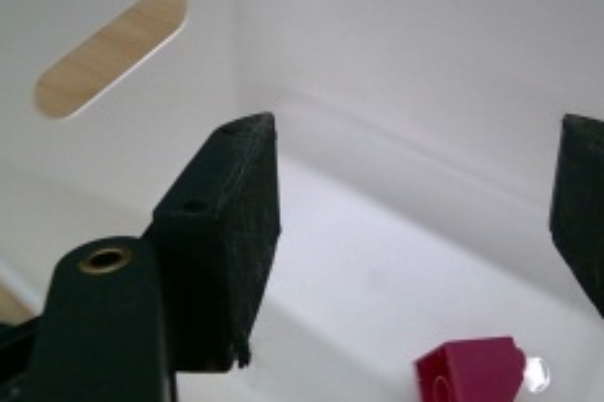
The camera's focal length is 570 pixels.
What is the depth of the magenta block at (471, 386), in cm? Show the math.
True size: about 4.2 cm
Edge pixels: (420, 396), (522, 378)
Apparent size = sqrt((522 - 420)^2 + (396 - 378)^2) = 104 px
Distance = focal length * true size / apparent size = 570 * 4.2 / 104 = 23.0 cm
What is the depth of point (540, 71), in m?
0.232
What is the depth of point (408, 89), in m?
0.289
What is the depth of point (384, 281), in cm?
27.0
